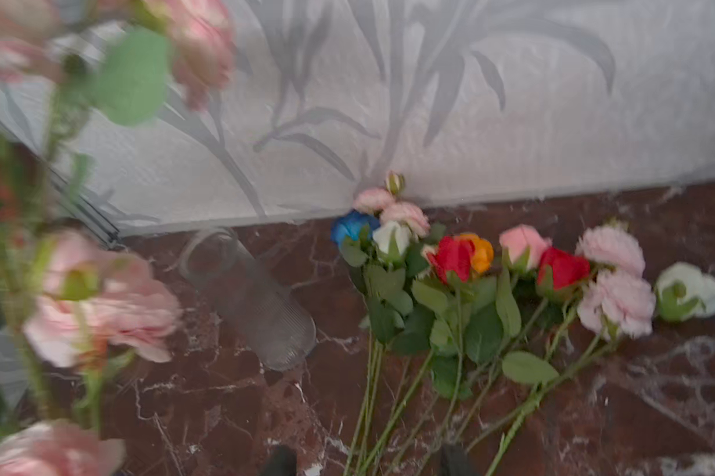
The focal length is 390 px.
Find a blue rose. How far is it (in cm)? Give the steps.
Pixel: (351, 223)
Edge pixels: (331, 237), (373, 216)
Size in pixels = sqrt((373 - 331)**2 + (237 - 216)**2) = 47 px
Physical size ~ 6.9 cm
Depth = focal length * physical size / size in pixels = 390 * 6.9 / 47 = 57.3 cm
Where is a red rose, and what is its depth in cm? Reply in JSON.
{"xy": [568, 266], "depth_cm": 45.5}
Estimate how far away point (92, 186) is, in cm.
78.8
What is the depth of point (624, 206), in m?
0.537
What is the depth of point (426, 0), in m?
0.443
